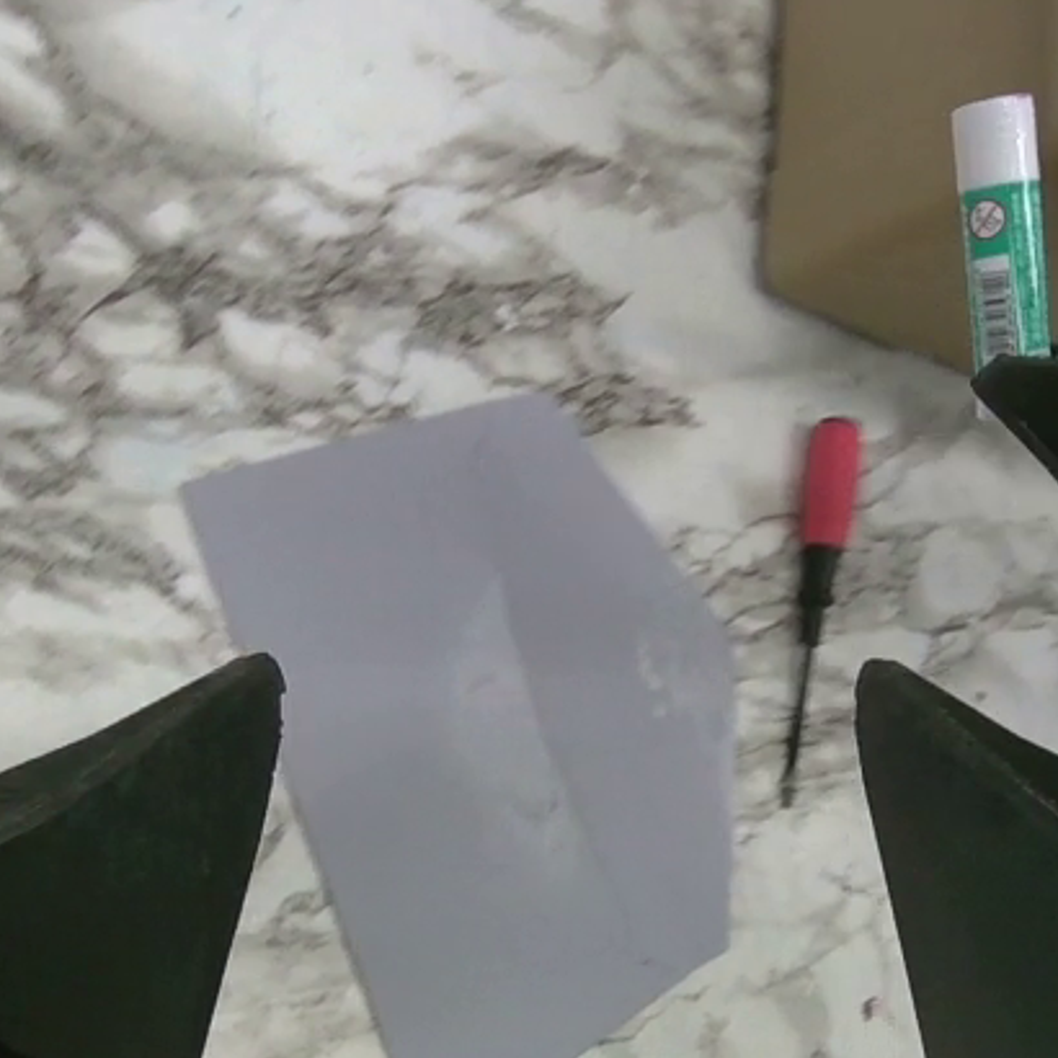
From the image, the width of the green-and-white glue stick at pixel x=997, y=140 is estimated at 0.7 inches.
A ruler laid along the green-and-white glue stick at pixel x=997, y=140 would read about 2.6 inches.
